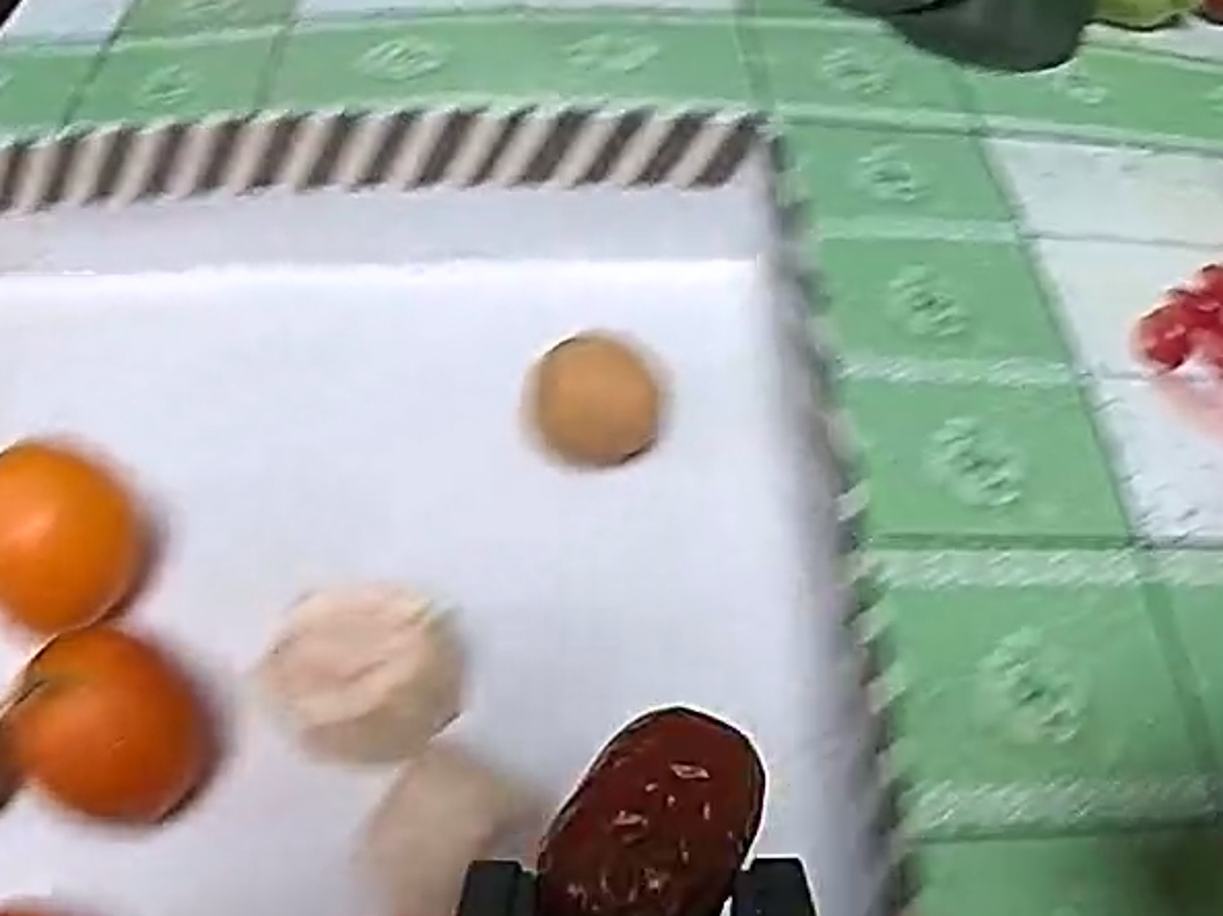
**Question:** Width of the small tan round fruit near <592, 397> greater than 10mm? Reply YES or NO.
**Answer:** YES

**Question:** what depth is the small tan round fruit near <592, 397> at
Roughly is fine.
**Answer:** 224mm

